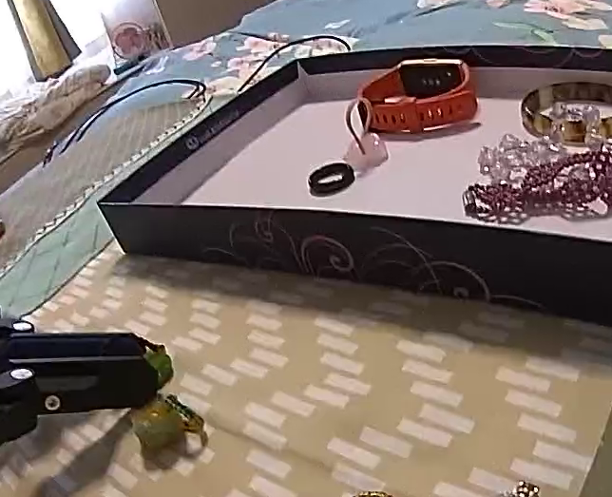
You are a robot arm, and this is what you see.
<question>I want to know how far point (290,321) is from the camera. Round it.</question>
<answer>8 inches</answer>
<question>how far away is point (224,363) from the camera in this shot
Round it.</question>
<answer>8 inches</answer>
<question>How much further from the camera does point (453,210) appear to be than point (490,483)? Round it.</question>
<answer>4 inches</answer>
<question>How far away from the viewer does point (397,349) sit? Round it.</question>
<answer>7 inches</answer>
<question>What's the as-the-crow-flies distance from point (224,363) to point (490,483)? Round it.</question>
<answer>4 inches</answer>
